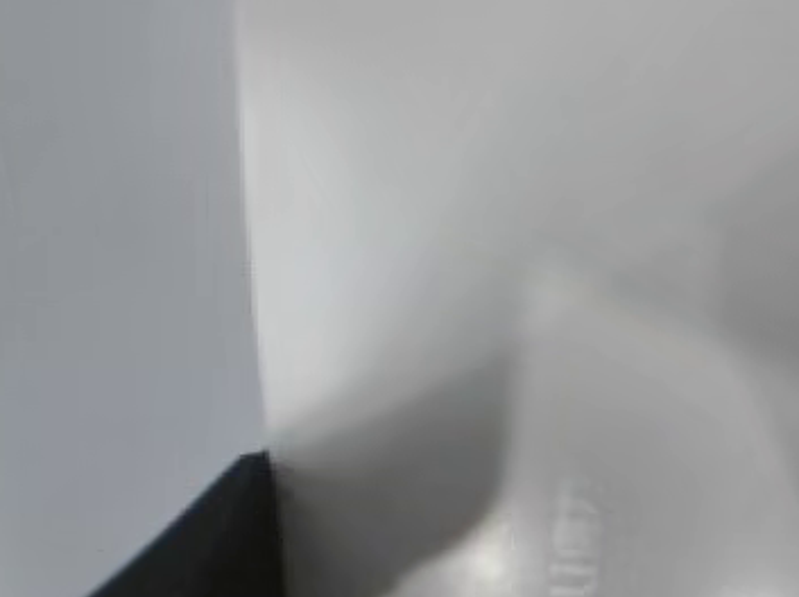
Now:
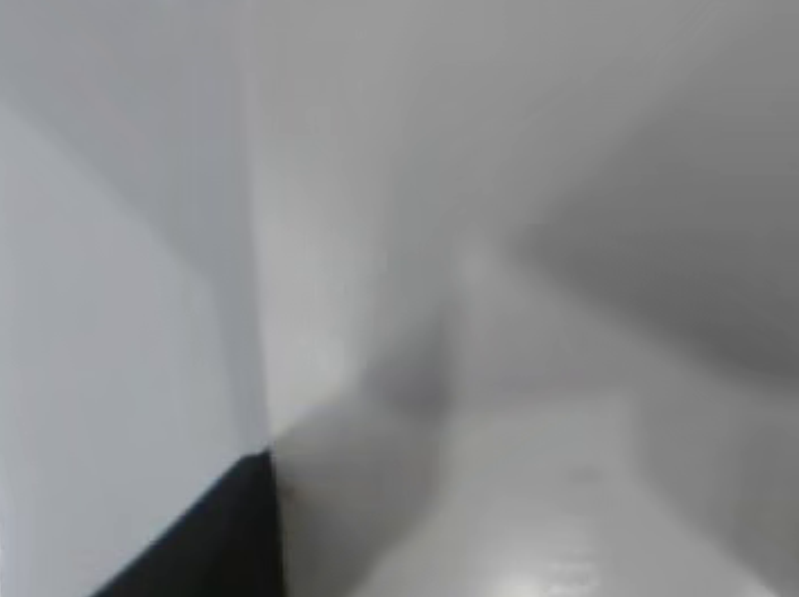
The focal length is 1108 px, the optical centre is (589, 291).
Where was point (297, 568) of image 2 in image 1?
moved
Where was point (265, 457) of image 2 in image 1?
on the gripper
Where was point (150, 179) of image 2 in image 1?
out of view
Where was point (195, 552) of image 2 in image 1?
on the gripper
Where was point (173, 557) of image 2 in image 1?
on the gripper
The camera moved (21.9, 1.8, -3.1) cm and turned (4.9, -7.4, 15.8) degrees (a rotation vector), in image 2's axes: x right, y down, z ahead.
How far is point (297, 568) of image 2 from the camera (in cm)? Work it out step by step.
Match in image 1: it moved, so can't triangulate
Depth ≈ 11.0 cm
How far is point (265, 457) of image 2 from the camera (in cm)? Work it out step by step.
Match in image 1: it moves with the camera, so can't triangulate
Depth ≈ 11.1 cm
